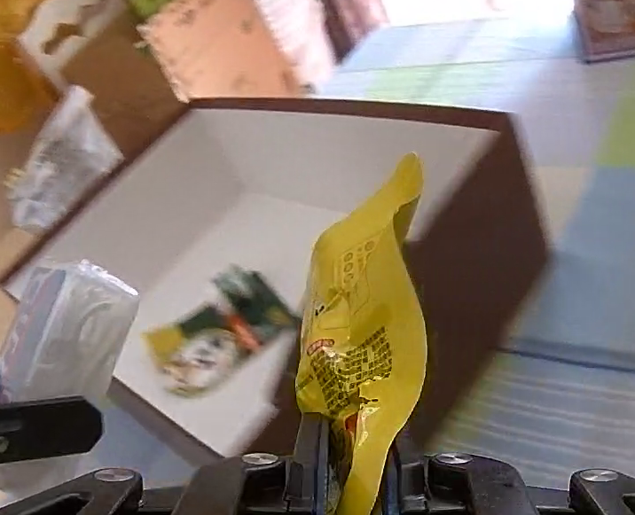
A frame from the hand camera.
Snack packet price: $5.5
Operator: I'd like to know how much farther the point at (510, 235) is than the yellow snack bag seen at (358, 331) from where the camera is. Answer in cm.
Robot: 25.0
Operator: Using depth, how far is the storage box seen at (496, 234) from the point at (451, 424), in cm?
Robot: 11.2
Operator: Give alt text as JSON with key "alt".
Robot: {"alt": "A gripper holds a yellow packet beside an open box with a brown outside and white inside."}
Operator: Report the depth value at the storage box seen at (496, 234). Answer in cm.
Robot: 36.6
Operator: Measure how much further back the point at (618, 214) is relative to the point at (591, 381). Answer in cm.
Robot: 7.8
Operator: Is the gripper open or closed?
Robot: The gripper is closed on an object.
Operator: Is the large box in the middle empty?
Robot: No, there is something inside it.
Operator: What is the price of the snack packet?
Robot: The snack packet costs $5.5.
